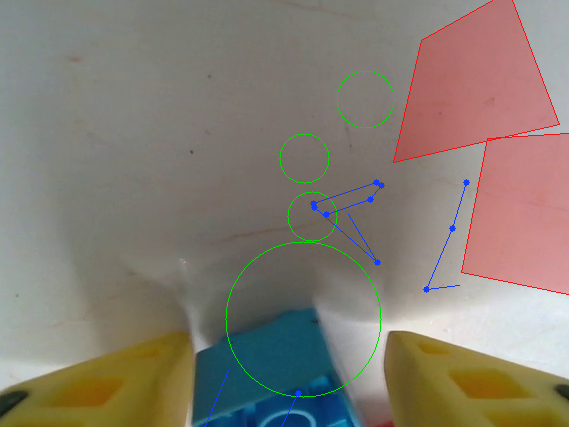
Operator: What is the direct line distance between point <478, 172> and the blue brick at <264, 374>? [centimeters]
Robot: Just about 6.8 cm.
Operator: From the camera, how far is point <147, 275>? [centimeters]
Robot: I'd estimate 8.4 cm.
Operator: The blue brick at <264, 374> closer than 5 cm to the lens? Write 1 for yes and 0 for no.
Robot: 0
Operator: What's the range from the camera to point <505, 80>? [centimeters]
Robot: That's 7.7 cm.
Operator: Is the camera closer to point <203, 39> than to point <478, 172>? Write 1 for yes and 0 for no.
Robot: 1
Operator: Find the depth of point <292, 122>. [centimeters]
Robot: Estimated at 7.4 cm.
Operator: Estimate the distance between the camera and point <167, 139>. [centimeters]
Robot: Depth: 7.2 cm.
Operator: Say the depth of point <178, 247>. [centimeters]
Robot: Estimated at 8.2 cm.
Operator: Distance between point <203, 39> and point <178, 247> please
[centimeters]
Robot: 4.3 cm
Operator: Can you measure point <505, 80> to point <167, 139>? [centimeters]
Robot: Approximately 7.1 cm.
